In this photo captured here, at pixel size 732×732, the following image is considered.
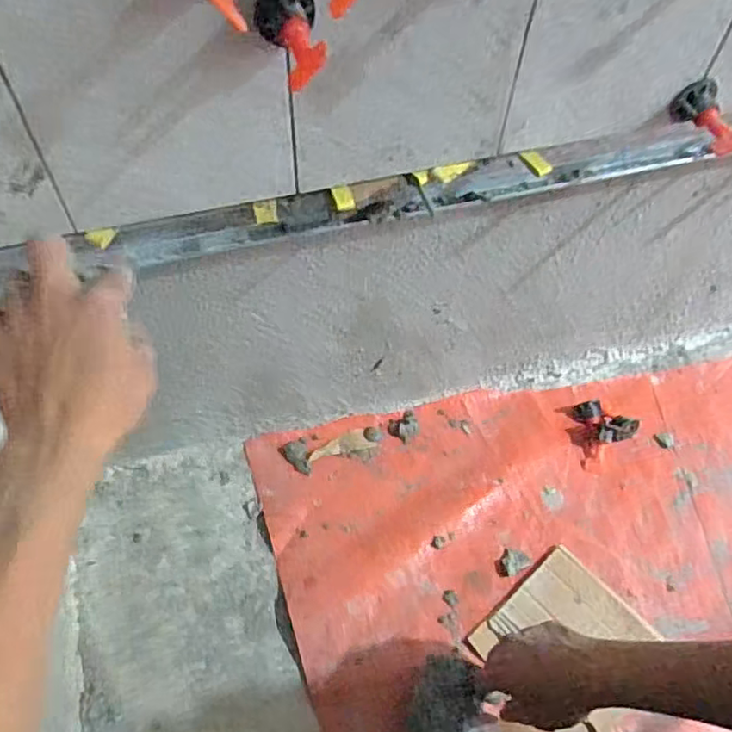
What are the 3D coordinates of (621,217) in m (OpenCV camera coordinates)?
(0.239, -0.137, 0.619)

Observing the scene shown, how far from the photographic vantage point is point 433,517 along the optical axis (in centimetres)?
70.3

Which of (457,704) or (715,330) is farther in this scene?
(715,330)

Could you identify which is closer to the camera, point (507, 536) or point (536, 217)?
point (536, 217)

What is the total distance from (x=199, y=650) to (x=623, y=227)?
0.590 meters

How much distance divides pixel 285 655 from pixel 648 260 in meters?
0.558

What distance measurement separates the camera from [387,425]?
2.520 ft

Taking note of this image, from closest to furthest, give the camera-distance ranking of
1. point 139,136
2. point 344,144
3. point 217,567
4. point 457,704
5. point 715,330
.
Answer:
1. point 139,136
2. point 344,144
3. point 457,704
4. point 217,567
5. point 715,330

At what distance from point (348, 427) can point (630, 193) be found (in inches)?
15.15

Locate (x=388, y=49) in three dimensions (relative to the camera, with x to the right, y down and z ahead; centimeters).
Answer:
(1.3, -18.5, 39.1)

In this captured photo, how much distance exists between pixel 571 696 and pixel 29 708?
38.7cm

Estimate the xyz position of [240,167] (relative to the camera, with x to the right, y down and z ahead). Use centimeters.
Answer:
(-8.3, -12.9, 42.6)

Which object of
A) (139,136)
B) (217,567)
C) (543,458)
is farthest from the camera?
(543,458)

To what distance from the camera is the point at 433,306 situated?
2.111 ft

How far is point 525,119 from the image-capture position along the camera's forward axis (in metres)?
0.467

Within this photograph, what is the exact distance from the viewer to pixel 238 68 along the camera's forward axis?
371 mm

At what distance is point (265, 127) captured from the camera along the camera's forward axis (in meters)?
0.407

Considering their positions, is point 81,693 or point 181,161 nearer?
point 181,161

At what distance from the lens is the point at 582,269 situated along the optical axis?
26.31 inches

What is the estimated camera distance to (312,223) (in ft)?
1.618

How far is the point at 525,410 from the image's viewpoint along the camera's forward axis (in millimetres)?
790

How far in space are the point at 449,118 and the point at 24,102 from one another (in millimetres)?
259

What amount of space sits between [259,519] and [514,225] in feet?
1.330
